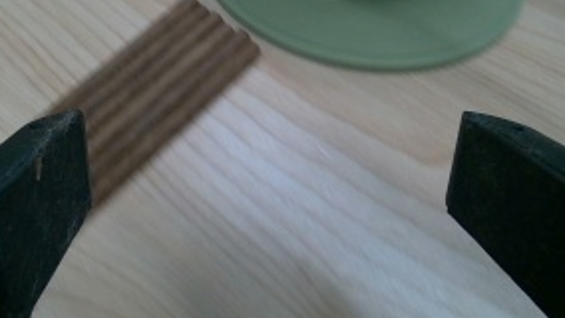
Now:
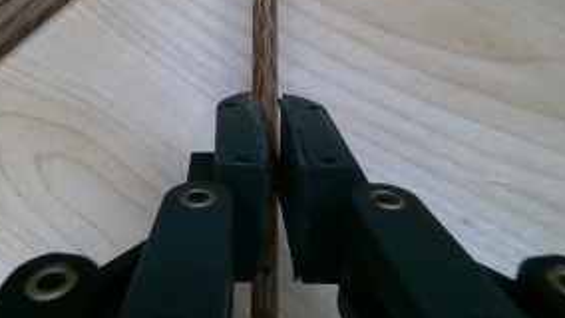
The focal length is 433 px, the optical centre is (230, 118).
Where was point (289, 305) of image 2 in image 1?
out of view
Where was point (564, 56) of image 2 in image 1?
out of view
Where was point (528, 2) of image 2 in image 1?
out of view
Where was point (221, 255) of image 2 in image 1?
on the gripper
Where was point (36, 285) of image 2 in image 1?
on the gripper
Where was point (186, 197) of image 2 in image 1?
on the gripper
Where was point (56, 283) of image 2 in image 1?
on the gripper
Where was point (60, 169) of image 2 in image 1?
out of view
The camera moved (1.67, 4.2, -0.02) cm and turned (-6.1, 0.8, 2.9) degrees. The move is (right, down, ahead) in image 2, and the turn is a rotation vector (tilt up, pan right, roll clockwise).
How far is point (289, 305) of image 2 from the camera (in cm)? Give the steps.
In image 1: out of view, so can't triangulate
Depth by eye ≈ 10.7 cm
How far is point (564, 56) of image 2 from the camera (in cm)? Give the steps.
In image 1: out of view, so can't triangulate
Depth by eye ≈ 14.5 cm
